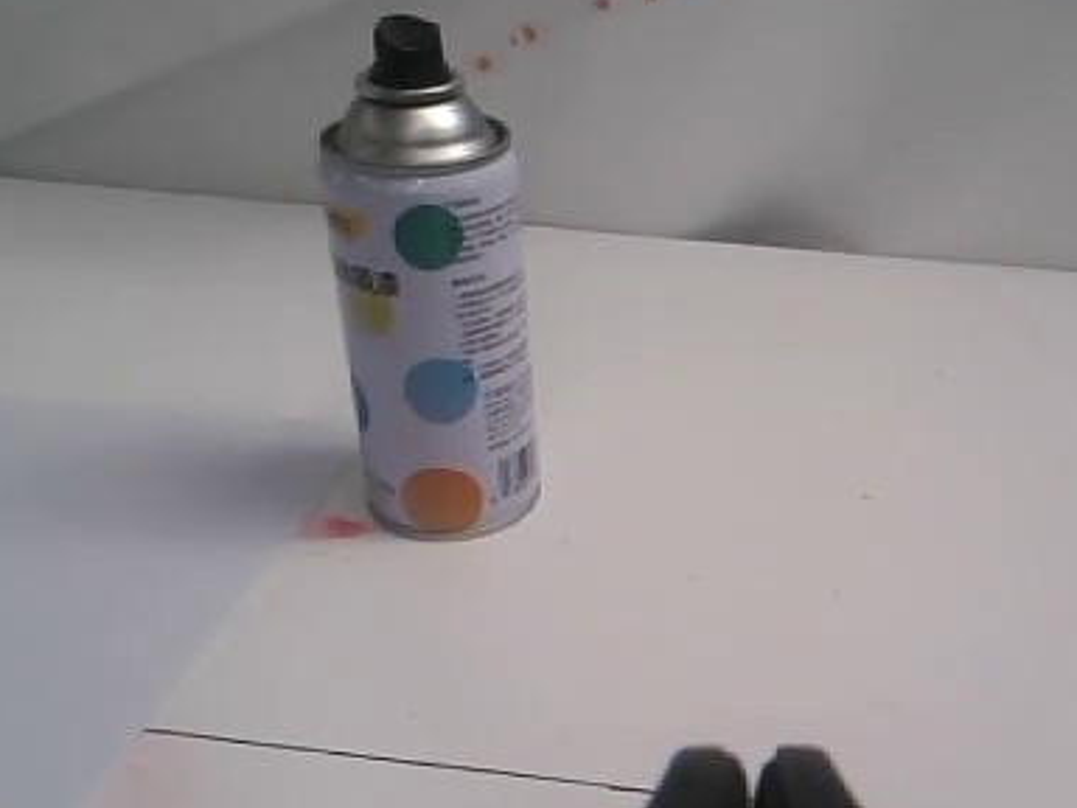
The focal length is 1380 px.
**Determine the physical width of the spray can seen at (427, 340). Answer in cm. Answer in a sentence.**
Measured across, the spray can seen at (427, 340) comes to 5.8 cm.

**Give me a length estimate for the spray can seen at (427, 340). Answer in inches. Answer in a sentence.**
In the real world, the longest dimension of the spray can seen at (427, 340) is about 6.7 in.

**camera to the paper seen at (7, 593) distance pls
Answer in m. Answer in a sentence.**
From where the picture was taken, the paper seen at (7, 593) is about 0.451 m away.

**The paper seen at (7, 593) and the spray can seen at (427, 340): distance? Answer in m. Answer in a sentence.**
Measured point to point, the paper seen at (7, 593) and the spray can seen at (427, 340) are 0.159 m apart.

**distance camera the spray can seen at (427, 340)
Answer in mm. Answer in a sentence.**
From the viewpoint of this photo, the spray can seen at (427, 340) is 441 mm away.

